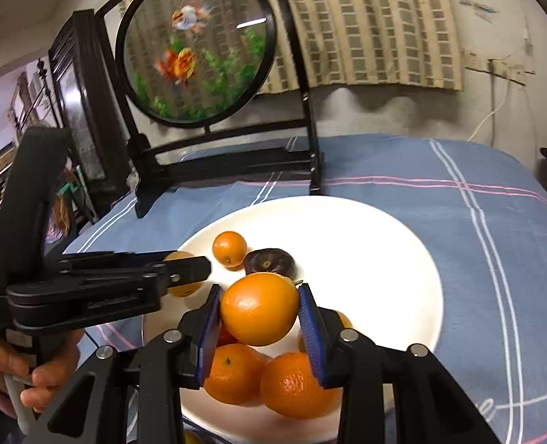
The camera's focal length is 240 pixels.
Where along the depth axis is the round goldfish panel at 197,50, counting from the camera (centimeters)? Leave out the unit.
28.4

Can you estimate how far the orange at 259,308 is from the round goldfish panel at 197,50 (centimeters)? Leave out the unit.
37.0

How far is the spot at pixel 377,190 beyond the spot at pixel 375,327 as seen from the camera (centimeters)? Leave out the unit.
14.1

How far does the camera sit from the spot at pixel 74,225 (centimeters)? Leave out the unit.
142.2

